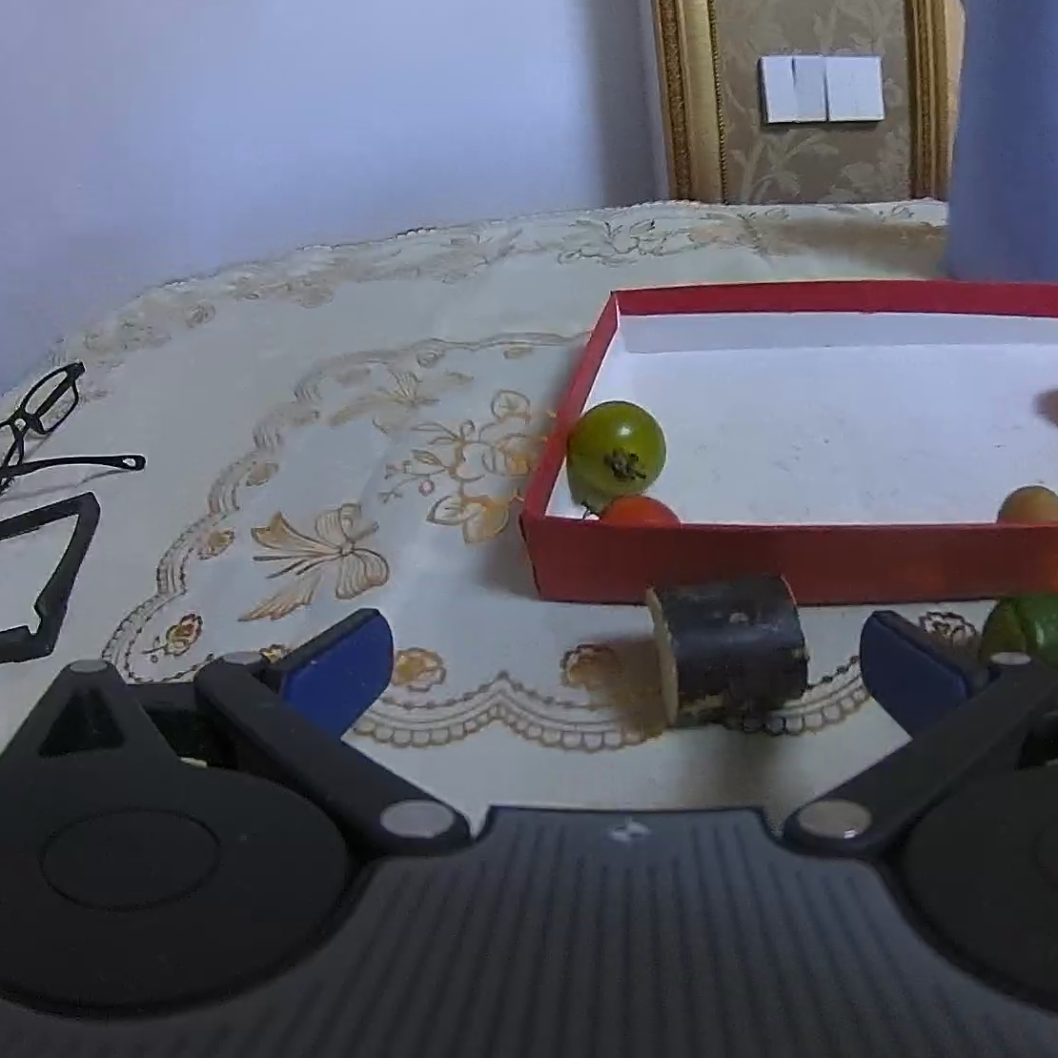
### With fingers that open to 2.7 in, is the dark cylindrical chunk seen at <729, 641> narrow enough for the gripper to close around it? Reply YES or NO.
YES

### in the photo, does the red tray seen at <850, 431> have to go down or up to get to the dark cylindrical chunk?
down

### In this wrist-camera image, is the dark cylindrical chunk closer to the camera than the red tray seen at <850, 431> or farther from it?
closer

